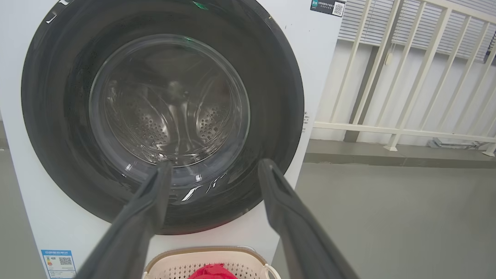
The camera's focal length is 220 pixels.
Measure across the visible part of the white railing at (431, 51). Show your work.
Real size ≈ 89.2 cm
Edge pixels: (410, 135), (445, 0)
Apparent size = sqrt((445 - 410)^2 + (135 - 0)^2) = 139 px
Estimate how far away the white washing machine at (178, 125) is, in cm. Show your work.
Real size ≈ 62.4 cm
Edge pixels: (4, 125), (312, 125)
Apparent size = 312 - 4 = 308 px
Depth = focal length * real size / apparent size = 220 * 62.4 / 308 = 44.6 cm
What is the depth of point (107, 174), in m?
0.456
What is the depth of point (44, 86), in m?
0.365
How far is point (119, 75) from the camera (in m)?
0.423
